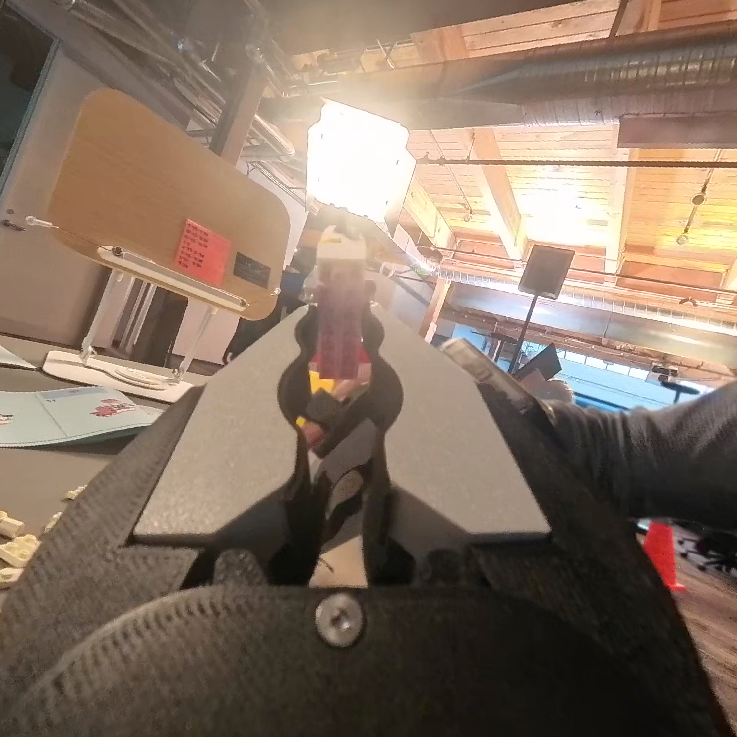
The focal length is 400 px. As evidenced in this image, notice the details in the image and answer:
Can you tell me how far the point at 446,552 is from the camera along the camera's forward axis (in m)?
0.067

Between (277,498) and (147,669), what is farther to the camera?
(277,498)

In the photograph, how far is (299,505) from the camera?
7.3cm

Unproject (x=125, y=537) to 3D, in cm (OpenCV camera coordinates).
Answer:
(-3.9, 2.6, 6.2)

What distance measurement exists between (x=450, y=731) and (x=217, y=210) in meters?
0.680

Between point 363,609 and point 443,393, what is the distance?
52 mm

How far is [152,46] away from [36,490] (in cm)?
409.2

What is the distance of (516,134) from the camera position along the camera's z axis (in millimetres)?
3812

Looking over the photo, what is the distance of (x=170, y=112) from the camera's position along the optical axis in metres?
3.692

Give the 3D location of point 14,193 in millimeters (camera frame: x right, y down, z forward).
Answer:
(-2887, -1427, 2987)

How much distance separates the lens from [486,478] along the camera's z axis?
75 millimetres

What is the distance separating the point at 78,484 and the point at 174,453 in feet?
0.813

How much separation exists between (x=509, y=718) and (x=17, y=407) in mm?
427

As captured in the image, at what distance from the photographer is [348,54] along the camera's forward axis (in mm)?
2832

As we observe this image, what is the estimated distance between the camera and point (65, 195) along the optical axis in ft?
1.464

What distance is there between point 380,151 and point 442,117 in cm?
215.2

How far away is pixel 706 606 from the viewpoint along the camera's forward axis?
324.2cm

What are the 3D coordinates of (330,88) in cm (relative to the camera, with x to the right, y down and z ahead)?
(-29.5, -207.7, 282.5)

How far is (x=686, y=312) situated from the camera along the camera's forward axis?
16.518 ft
